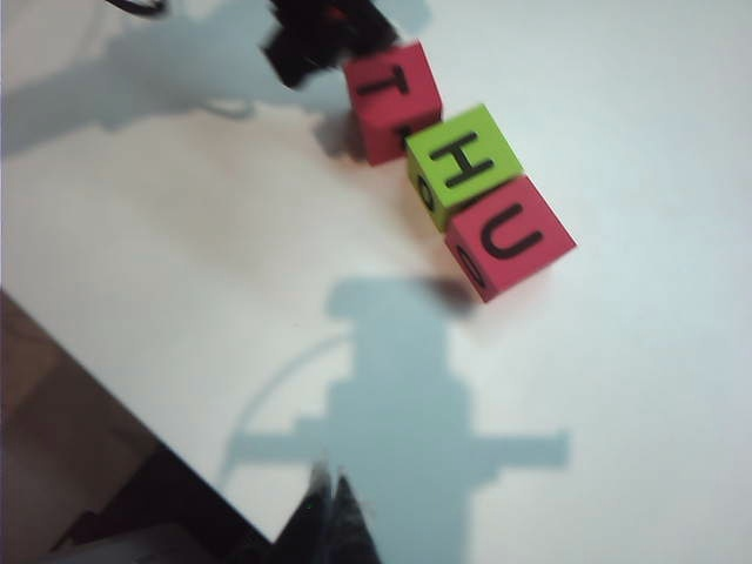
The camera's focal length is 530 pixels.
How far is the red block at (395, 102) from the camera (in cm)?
32.6
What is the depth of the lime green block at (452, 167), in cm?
33.3
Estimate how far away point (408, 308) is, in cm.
34.7
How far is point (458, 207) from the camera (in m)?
0.318
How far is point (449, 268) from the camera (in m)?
0.351
